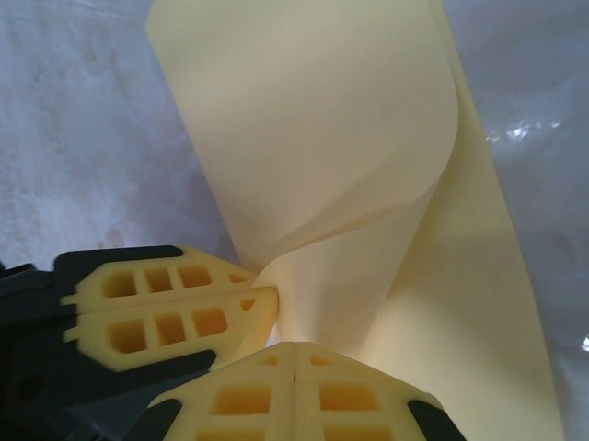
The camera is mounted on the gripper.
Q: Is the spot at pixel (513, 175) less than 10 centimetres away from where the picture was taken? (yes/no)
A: Yes
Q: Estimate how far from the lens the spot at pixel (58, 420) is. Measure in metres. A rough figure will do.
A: 0.08 metres
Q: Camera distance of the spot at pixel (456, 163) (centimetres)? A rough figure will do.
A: 9 centimetres
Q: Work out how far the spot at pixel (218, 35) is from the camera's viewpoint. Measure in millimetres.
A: 119 millimetres
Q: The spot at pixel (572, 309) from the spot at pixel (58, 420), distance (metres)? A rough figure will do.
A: 0.12 metres
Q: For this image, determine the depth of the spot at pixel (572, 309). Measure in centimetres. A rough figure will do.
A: 8 centimetres
